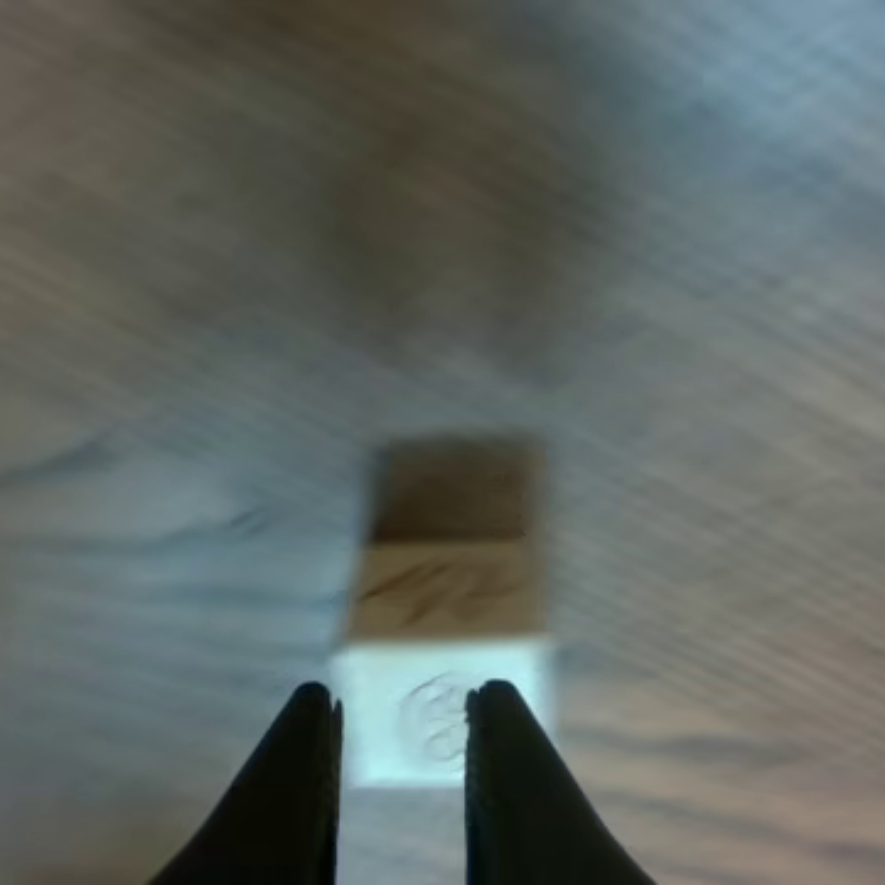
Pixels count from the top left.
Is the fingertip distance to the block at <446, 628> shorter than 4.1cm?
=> Yes.
